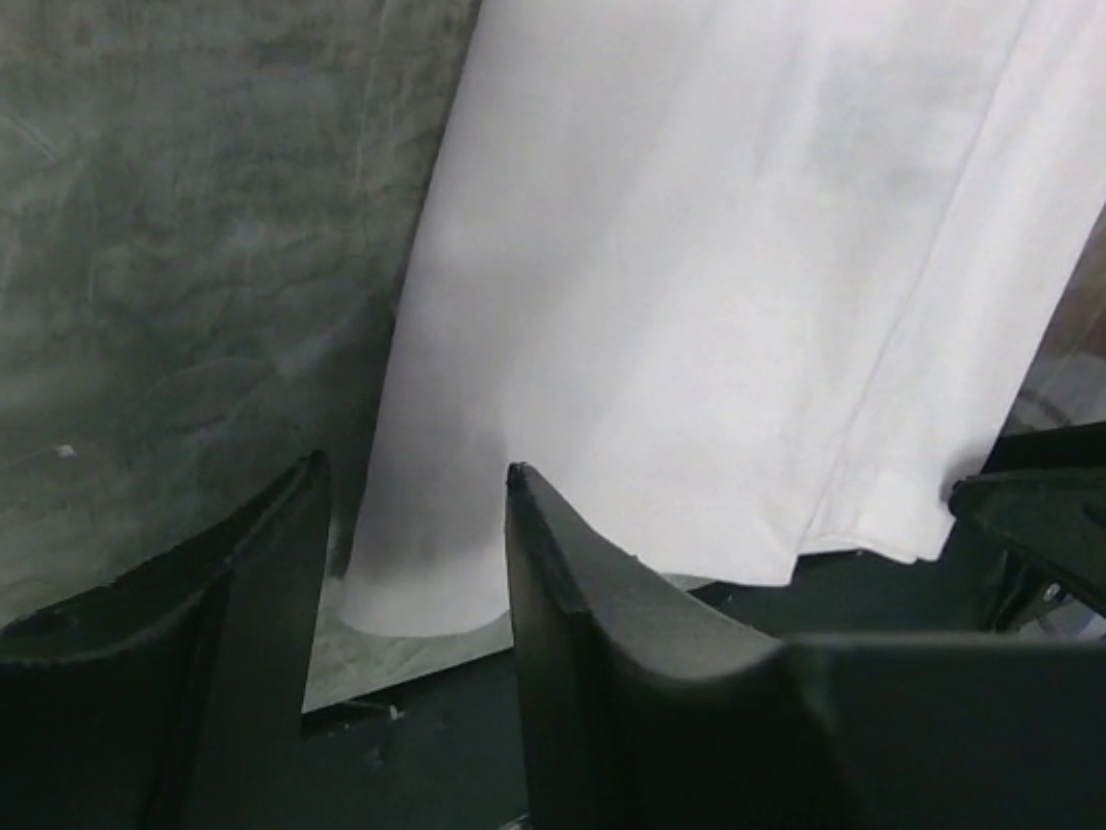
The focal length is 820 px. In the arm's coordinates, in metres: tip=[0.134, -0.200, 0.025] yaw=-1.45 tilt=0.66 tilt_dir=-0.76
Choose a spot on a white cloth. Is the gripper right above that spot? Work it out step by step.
White cloth: at (776, 173)
Going straight down, the gripper lands at: (372, 433)
Error right in the image ≈ 0.100 m
Error up in the image ≈ 0.042 m
Image right, in the arm's axes = (cos(yaw), sin(yaw)) = (cos(-1.45), sin(-1.45)) = (0.121, -0.993)
Image up, in the arm's axes = (-sin(yaw), cos(yaw)) = (0.993, 0.121)
Move = error right · image right + error up · image up = 0.100 · (0.121, -0.993) + 0.042 · (0.993, 0.121) = (0.054, -0.094) m
Goal = tip + move = (0.134, -0.200) + (0.054, -0.094) = (0.188, -0.294) m
Length of the move = √(0.054² + (-0.094)²) = 0.108 m
Lined up (within 0.02 m)? 0.108 ≥ 0.02, so no
